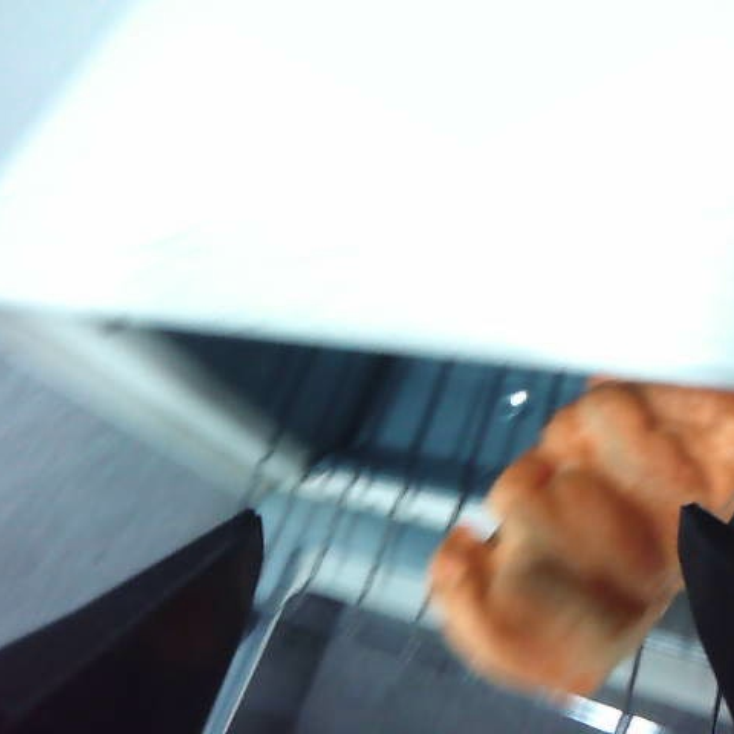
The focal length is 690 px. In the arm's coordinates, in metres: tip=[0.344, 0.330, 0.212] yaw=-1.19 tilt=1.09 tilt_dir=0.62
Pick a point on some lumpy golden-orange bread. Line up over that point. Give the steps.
Lumpy golden-orange bread: pixel (546, 603)
Spot straight below the gripper: (574, 633)
Error right in the image ≈ -0.005 m
Error up in the image ≈ 0.006 m
Image right, in the arm's axes = (cos(yaw), sin(yaw)) = (cos(-1.19), sin(-1.19)) = (0.372, -0.928)
Image up, in the arm's axes = (-sin(yaw), cos(yaw)) = (0.928, 0.372)
Move = error right × image right + error up × image up = -0.005 × (0.372, -0.928) + 0.006 × (0.928, 0.372) = (0.004, 0.007) m
Target = tip + move = (0.344, 0.330) + (0.004, 0.007) = (0.348, 0.337) m
Length of the move = √(0.004² + 0.007²) = 0.008 m
Already lined up (within 0.02 m)? 0.008 < 0.02, so yes
